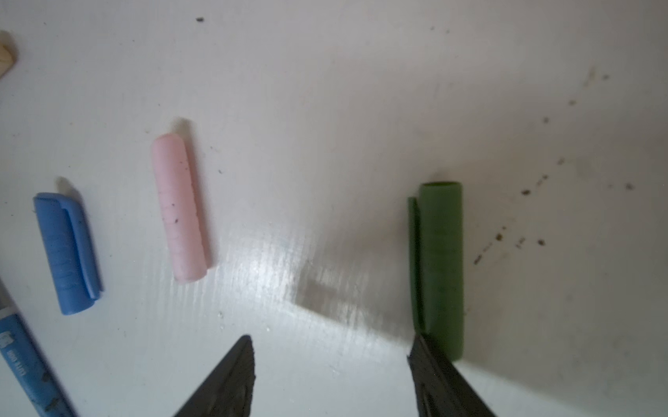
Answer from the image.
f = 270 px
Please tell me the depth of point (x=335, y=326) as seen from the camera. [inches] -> 4.4 in
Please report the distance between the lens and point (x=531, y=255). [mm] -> 89 mm
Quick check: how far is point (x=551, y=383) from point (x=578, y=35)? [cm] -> 10.8 cm
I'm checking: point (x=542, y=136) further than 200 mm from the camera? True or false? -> False
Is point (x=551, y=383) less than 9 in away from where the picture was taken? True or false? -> True
